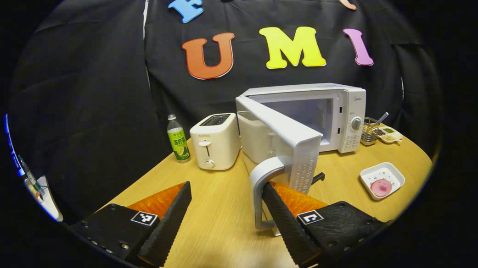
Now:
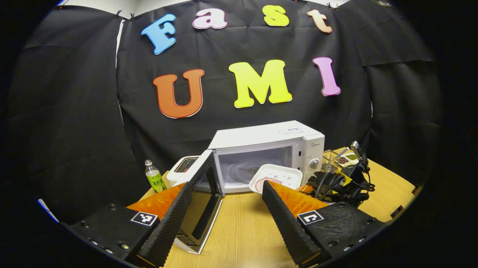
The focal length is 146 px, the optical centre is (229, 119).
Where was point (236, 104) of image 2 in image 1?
[268, 65]
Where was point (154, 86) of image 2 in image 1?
[183, 50]
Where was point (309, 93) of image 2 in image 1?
[343, 61]
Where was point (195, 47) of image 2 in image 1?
[224, 14]
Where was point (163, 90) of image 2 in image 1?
[192, 53]
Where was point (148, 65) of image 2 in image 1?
[177, 32]
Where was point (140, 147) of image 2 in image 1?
[165, 111]
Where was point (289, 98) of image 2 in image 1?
[323, 63]
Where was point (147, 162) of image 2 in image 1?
[170, 116]
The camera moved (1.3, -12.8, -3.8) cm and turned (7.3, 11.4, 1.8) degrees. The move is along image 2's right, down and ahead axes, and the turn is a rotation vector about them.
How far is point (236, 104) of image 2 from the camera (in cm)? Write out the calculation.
Match in image 1: (268, 65)
Lens distortion: too large to triangulate
Depth by eye ~ 79.3 cm
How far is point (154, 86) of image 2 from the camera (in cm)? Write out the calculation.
Match in image 1: (183, 50)
Lens distortion: too large to triangulate
Depth by eye ~ 73.8 cm
